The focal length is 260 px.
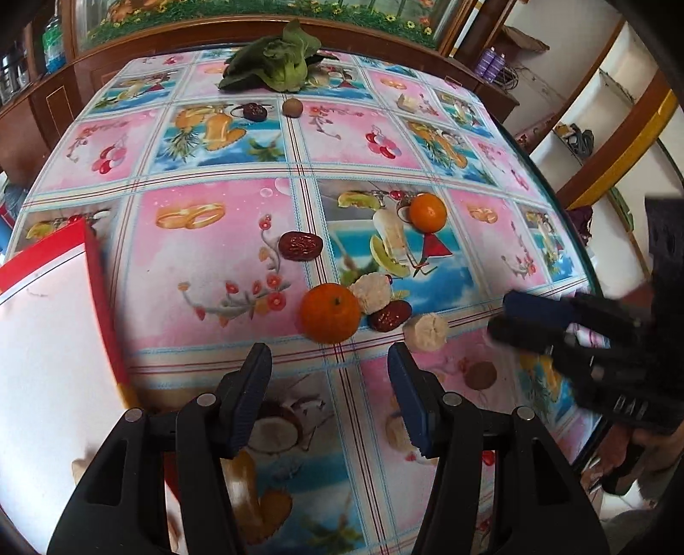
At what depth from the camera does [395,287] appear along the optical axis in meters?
0.18

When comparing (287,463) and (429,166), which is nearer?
(287,463)

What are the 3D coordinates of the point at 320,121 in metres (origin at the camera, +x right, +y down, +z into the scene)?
(-0.009, -0.177, 0.255)

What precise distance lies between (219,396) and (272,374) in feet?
0.21

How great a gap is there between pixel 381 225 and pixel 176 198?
164 millimetres

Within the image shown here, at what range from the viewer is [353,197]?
0.21 metres

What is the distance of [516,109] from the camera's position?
1.10m

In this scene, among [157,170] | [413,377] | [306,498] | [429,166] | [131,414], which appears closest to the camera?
[131,414]

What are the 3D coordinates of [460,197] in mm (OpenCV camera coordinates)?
(144, -92, 255)

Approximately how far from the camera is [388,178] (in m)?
0.23

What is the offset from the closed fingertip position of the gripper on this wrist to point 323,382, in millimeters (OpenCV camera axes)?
(-3, 24, 14)

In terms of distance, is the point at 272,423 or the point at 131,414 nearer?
the point at 131,414

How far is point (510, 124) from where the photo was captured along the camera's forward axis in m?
1.20

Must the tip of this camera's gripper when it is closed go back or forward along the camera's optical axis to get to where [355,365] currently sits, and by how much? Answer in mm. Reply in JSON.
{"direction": "forward", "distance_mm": 22}

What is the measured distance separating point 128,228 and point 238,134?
5.38 inches

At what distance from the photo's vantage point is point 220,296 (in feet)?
0.49

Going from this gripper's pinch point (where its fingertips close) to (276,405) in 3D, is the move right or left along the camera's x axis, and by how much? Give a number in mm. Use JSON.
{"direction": "left", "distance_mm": 29}

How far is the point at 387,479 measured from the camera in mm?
124

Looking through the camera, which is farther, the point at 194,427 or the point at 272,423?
the point at 272,423

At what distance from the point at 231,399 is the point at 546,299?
18.3 centimetres

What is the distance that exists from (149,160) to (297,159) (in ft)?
0.46

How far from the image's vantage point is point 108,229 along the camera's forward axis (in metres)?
0.15

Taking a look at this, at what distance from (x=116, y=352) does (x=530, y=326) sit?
21.3cm

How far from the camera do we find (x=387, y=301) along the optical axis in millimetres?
158

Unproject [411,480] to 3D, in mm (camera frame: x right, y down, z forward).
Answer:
(52, 128, 126)

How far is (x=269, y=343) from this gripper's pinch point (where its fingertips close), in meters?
0.04

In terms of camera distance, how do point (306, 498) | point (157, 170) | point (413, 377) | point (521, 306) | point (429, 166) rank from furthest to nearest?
point (429, 166)
point (157, 170)
point (521, 306)
point (306, 498)
point (413, 377)
